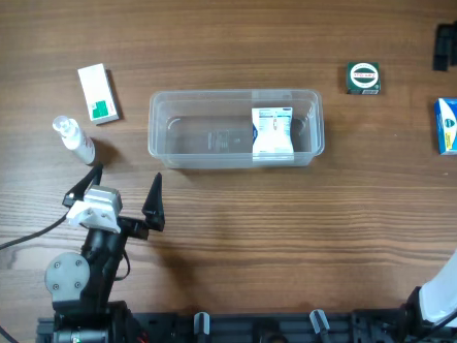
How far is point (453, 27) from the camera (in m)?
0.671
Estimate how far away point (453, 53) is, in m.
0.666
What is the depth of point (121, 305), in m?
0.700
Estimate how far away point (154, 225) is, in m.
0.712
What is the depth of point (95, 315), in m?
0.670
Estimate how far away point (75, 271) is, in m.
0.589
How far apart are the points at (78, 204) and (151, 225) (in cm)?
11.0
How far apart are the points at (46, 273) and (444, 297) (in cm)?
51.7
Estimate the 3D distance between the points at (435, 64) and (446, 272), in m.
0.298
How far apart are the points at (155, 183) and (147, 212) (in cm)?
5.5
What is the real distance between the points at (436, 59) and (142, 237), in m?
0.510
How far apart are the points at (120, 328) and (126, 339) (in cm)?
6.2
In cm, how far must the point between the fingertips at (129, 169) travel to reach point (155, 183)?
5.6
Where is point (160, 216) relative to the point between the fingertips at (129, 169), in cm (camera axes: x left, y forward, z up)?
-5.1, -1.3, -7.2
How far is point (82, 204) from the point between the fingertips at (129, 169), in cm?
9.2
